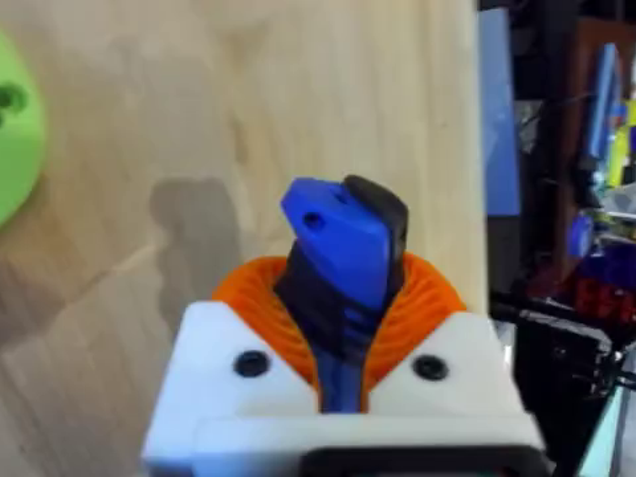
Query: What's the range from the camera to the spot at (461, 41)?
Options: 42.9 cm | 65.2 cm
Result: 42.9 cm
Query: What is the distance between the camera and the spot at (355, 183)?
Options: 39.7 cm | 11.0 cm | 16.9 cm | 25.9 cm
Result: 16.9 cm
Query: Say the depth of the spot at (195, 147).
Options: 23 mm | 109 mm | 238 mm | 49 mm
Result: 238 mm
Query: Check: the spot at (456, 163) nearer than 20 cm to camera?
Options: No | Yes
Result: No
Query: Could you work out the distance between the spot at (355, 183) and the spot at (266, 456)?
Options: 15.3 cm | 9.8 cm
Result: 9.8 cm
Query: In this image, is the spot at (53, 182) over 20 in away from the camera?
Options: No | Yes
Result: No
